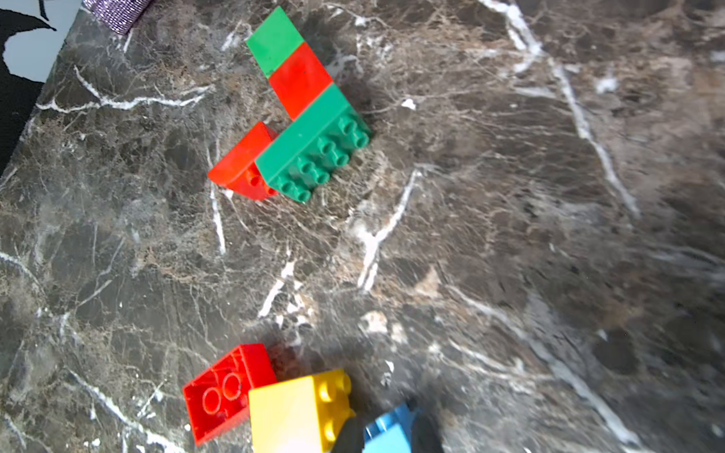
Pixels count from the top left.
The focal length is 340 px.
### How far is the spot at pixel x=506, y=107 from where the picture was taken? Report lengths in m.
0.180 m.

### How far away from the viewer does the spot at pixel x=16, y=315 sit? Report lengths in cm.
34.0 cm.

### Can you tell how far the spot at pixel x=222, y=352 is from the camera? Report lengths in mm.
225 mm.

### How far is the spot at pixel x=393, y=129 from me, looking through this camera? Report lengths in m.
0.207 m.

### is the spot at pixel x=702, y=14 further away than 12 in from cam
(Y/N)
N.

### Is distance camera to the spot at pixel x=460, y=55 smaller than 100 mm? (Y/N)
N.

